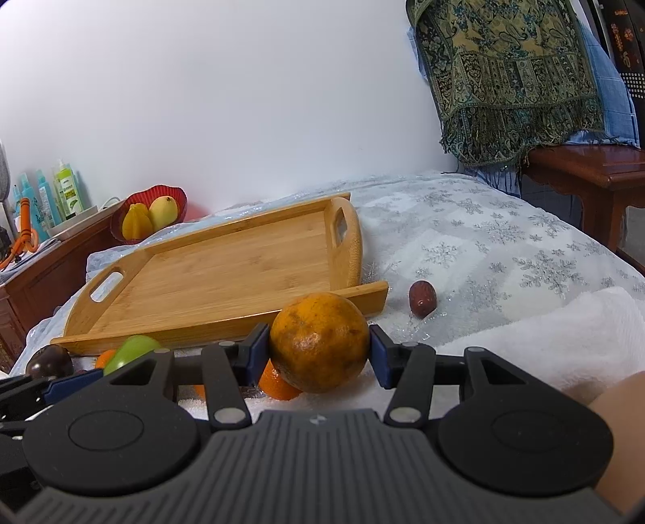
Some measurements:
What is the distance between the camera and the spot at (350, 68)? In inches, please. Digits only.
26.0
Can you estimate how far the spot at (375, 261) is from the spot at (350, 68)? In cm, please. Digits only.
61.5
